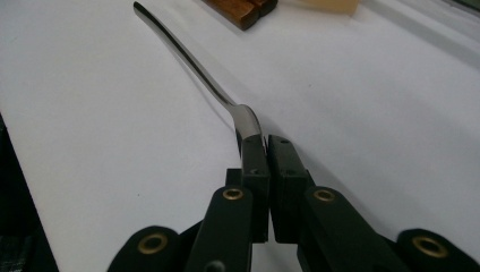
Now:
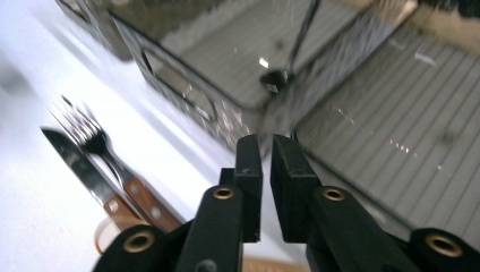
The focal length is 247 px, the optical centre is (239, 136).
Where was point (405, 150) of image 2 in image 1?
out of view
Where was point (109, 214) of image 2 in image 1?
out of view
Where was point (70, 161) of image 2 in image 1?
out of view
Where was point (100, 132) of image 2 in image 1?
out of view
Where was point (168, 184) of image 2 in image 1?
out of view
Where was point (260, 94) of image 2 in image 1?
out of view
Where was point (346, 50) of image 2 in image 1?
out of view
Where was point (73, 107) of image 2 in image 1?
out of view
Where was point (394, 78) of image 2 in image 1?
out of view
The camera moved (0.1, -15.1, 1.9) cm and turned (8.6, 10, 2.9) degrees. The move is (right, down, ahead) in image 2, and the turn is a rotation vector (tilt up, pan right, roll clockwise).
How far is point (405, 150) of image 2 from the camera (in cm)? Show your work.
In image 1: out of view, so can't triangulate
Depth by eye: about 19.6 cm
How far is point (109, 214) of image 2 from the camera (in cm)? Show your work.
In image 1: out of view, so can't triangulate
Depth by eye: about 17.4 cm
